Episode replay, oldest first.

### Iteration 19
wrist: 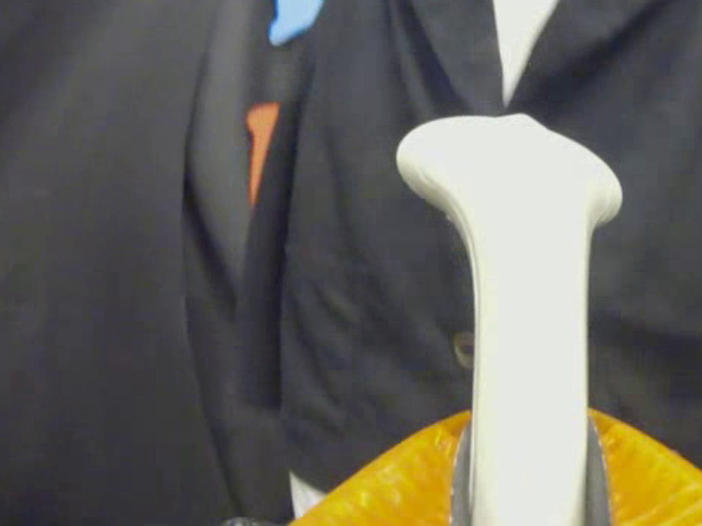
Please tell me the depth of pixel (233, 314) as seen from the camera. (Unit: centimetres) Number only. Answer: 113.6
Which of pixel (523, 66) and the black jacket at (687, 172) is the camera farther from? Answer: pixel (523, 66)
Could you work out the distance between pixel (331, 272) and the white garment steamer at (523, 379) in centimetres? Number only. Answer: 27.0
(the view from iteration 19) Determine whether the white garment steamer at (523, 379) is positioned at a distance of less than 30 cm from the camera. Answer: yep

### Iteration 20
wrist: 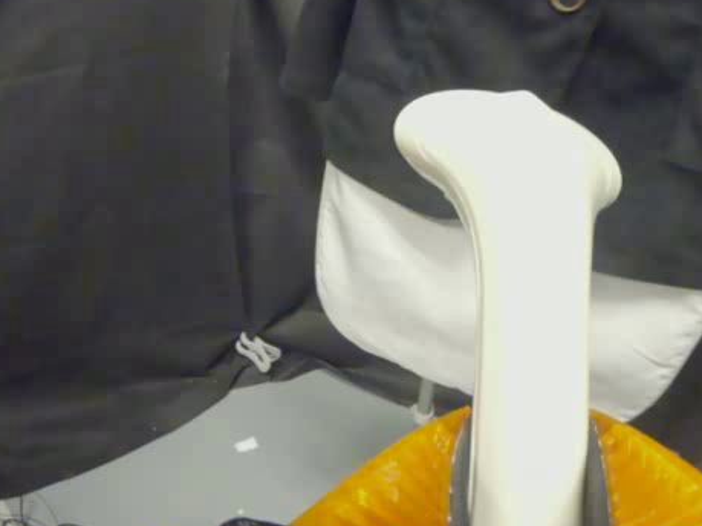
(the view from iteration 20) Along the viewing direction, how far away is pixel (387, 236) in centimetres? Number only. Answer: 40.1
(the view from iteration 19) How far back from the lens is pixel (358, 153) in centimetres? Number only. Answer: 36.6

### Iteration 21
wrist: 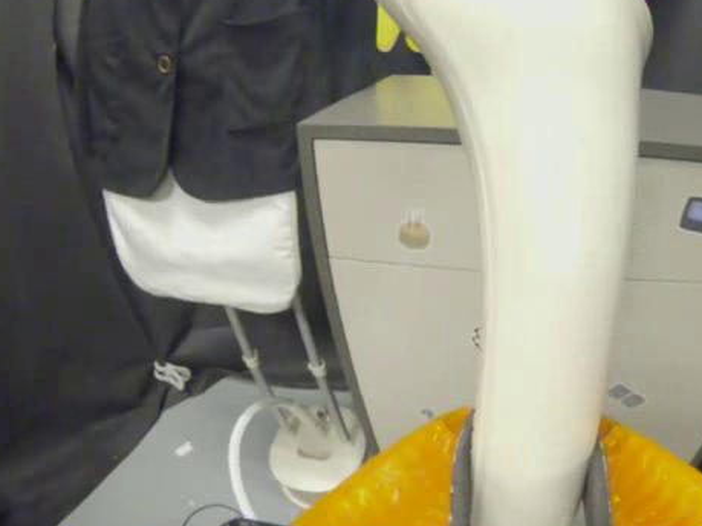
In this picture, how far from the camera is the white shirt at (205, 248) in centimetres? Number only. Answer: 66.8
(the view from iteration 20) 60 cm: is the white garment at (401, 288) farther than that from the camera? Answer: nope
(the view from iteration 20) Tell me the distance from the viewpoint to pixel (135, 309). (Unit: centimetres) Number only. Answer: 118.0
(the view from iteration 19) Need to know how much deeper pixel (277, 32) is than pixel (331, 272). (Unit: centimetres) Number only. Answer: 59.1
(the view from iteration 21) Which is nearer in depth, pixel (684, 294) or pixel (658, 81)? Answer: pixel (684, 294)
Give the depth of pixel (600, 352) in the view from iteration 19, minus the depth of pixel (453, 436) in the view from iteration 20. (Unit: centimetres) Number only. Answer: 16.1
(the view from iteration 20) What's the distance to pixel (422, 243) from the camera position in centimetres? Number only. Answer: 38.7
